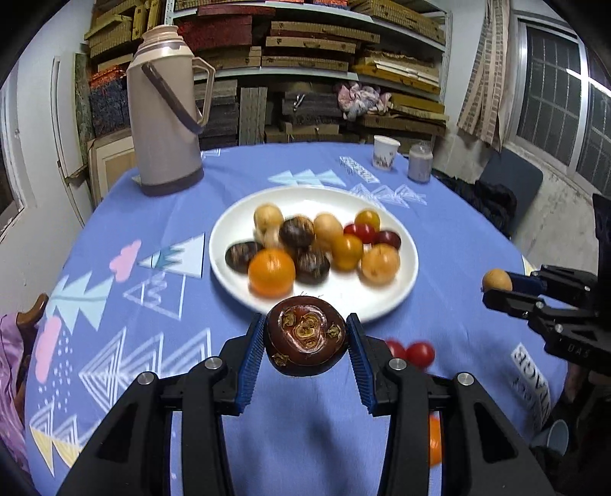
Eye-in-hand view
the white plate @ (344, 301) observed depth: 245 mm.
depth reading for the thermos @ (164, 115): 319 mm.
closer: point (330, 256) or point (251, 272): Point (251, 272).
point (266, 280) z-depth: 220 mm.
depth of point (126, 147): 950 mm.
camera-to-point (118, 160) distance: 965 mm.
